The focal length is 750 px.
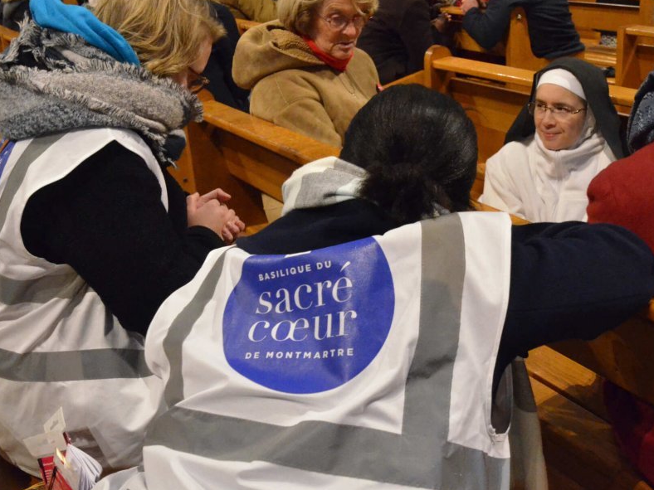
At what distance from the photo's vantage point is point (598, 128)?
2.43 meters

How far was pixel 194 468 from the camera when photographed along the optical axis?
1.15m

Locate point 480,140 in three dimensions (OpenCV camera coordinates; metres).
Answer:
(0.77, -0.53, 3.71)

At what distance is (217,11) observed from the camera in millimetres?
4145

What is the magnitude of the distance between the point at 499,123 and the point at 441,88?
367mm

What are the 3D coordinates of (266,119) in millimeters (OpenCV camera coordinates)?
(-223, -468, 2818)

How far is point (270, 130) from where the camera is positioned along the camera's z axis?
2.57 meters

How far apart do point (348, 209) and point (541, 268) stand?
33 cm

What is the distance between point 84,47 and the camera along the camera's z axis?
5.45 ft

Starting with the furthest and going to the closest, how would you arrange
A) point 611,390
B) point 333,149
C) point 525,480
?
point 333,149 → point 611,390 → point 525,480

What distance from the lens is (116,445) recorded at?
65.8 inches

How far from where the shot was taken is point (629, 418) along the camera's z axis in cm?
158

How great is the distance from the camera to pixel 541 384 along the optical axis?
196cm

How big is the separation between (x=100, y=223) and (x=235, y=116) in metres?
1.41

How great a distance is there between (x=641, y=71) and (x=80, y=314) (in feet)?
11.3

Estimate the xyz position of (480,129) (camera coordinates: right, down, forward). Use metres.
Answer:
(0.77, -0.58, 3.68)

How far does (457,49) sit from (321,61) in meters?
2.69

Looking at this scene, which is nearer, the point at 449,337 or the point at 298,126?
the point at 449,337

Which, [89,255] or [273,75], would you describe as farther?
[273,75]

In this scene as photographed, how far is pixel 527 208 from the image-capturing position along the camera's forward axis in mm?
2569

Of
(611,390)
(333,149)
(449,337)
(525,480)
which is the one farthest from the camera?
(333,149)

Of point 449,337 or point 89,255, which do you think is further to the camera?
point 89,255

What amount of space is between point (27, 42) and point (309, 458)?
1104 millimetres
